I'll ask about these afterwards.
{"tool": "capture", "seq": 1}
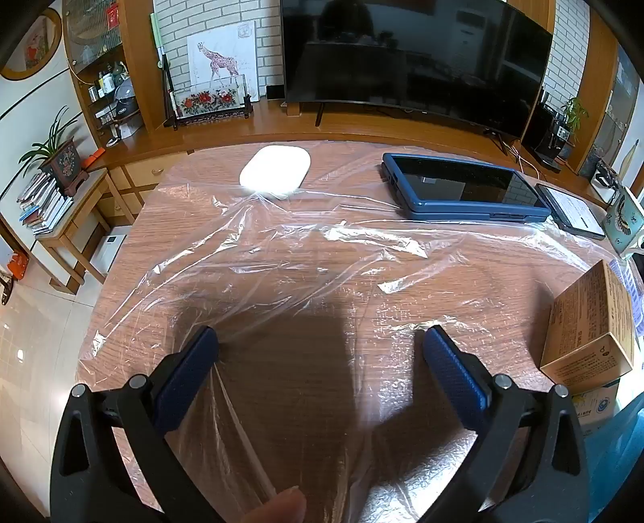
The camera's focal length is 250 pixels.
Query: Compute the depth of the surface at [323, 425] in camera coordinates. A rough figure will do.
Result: Close to 9 centimetres.
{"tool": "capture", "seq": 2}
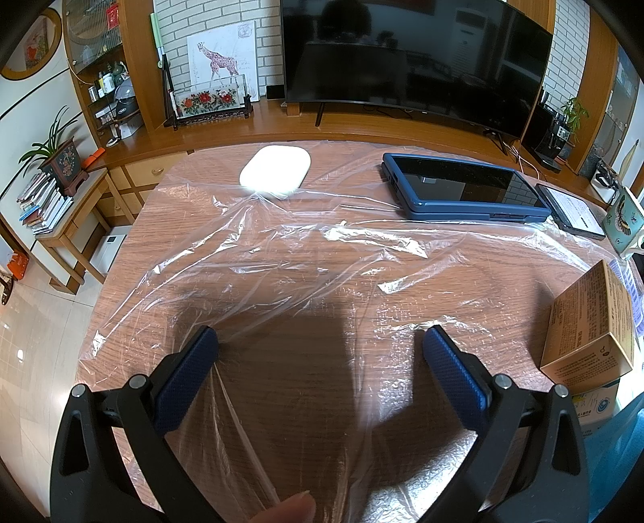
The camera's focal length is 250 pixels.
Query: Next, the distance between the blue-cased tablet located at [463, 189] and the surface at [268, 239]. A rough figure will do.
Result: Somewhere around 14 centimetres.
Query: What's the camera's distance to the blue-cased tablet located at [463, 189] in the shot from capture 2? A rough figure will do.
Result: Close to 16 centimetres.
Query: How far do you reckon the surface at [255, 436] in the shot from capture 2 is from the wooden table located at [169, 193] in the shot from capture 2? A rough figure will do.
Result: I'd say 19 centimetres.
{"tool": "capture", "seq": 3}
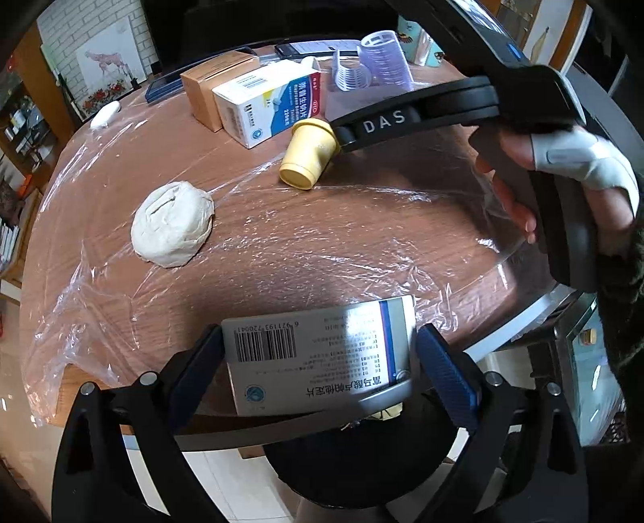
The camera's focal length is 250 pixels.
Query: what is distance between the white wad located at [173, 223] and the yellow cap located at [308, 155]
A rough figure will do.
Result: About 9 centimetres apart.
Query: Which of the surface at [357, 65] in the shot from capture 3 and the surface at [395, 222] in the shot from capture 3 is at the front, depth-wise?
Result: That's the surface at [395, 222] in the shot from capture 3.
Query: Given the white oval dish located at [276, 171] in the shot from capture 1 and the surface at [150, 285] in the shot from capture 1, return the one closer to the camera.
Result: The surface at [150, 285] in the shot from capture 1, by the look of it.
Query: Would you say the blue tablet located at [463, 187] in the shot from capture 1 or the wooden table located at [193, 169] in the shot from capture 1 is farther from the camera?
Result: The wooden table is more distant.
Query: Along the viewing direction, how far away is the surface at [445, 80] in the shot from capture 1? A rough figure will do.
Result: Approximately 75 centimetres.
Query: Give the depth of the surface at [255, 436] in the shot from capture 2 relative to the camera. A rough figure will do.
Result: Estimated at 9 centimetres.
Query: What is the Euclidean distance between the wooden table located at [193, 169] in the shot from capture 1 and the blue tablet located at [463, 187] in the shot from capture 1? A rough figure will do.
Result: Around 23 centimetres.
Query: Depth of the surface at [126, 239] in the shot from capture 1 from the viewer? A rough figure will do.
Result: Somewhere near 15 centimetres.
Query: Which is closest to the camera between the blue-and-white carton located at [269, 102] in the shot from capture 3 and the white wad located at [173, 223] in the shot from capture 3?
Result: The white wad is closer.
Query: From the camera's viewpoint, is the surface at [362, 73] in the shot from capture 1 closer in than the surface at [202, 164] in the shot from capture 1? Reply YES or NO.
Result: NO
